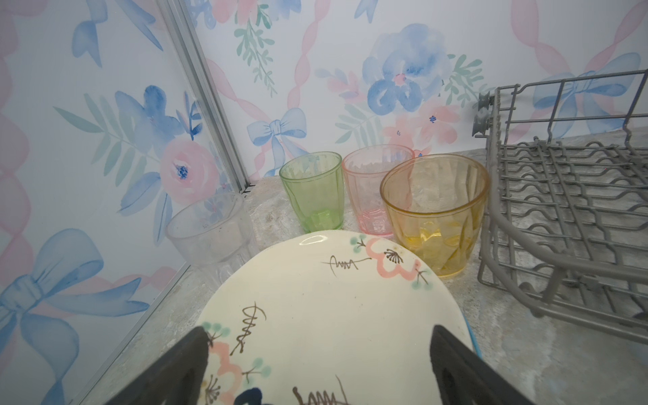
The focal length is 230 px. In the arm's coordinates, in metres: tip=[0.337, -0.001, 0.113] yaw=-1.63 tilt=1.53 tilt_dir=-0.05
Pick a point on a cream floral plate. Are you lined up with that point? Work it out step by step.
Cream floral plate: pixel (318, 322)
Spot straight below the gripper: below the image
Offset right in the image ≈ -0.014 m
Offset up in the image ≈ 0.060 m
Image right, in the arm's axes = (cos(yaw), sin(yaw)) = (cos(-1.63), sin(-1.63)) = (-0.059, -0.998)
Image up, in the arm's axes = (-sin(yaw), cos(yaw)) = (0.998, -0.059)
Move = offset right × image right + offset up × image up = -0.014 × (-0.059, -0.998) + 0.060 × (0.998, -0.059) = (0.061, 0.010) m
New position = tip + move = (0.337, -0.001) + (0.061, 0.010) = (0.398, 0.009) m
Length of the move = √(0.061² + 0.010²) = 0.062 m
Lined up (within 0.02 m)? 0.062 ≥ 0.02, so no
